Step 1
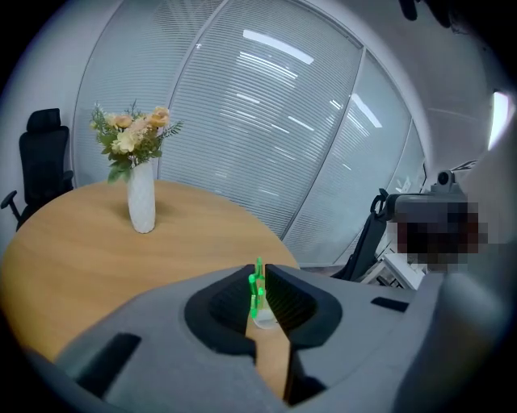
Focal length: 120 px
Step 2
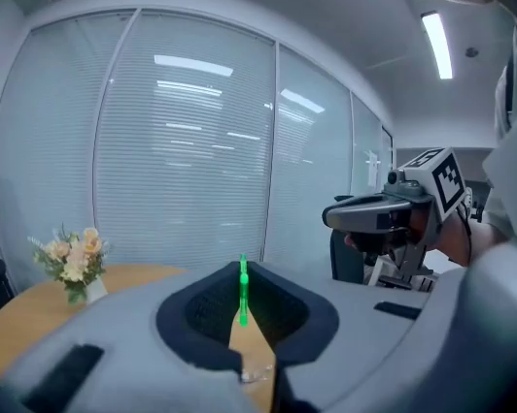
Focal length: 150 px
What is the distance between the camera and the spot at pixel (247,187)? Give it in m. 0.930
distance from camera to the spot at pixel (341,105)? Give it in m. 1.288
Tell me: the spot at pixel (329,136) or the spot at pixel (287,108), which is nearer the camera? spot at pixel (287,108)
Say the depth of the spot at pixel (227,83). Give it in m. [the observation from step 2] 0.723
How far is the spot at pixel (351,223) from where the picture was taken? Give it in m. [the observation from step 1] 1.182
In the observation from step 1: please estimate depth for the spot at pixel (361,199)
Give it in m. 1.052
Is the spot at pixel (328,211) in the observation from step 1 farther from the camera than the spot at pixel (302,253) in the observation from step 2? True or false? false
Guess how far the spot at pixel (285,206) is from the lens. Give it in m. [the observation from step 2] 1.097
